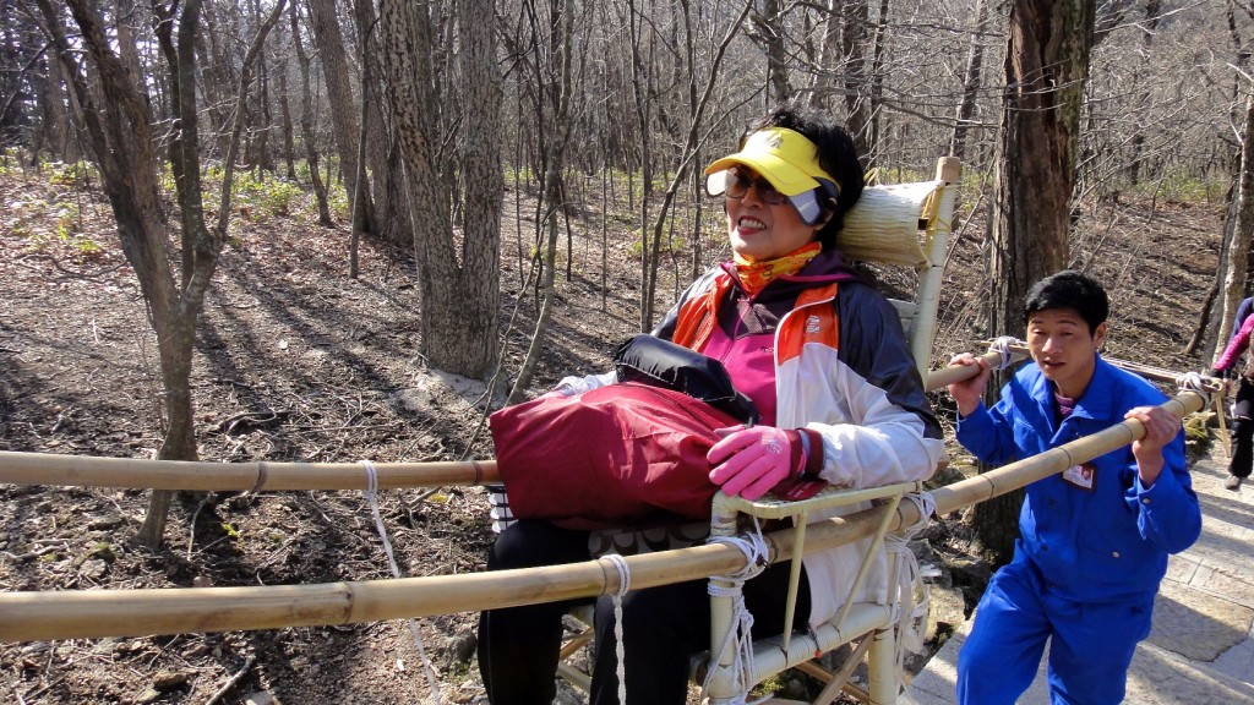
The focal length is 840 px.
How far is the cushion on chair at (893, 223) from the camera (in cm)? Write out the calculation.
Opposite edges: (842, 252), (937, 183)
Physical size ≈ 30.9 cm
Apparent size = sqrt((937 - 842)^2 + (252 - 183)^2) = 117 px
Distance = focal length * physical size / apparent size = 840 * 30.9 / 117 = 221.8 cm
